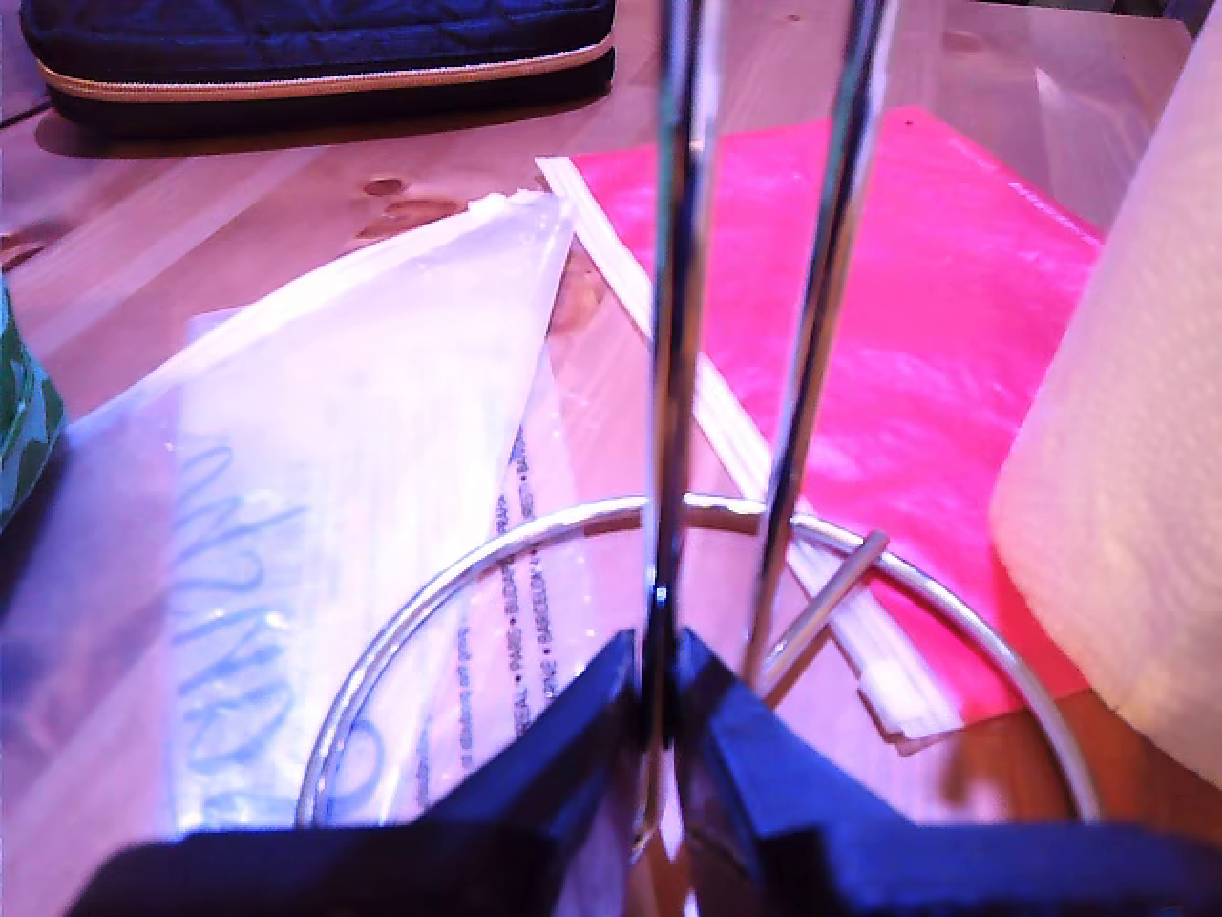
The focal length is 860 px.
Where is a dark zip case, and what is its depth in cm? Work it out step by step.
Position in the image: (327, 46)
Edge pixels: (39, 69), (613, 69)
Size in pixels = 613 - 39 = 574 px
True size: about 23.0 cm
Distance from the camera = focal length * true size / size in pixels = 860 * 23.0 / 574 = 34.5 cm
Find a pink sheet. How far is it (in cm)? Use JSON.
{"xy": [955, 308], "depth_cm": 26.5}
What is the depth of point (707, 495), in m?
0.204
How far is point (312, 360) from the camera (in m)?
0.242
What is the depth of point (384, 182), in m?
0.330
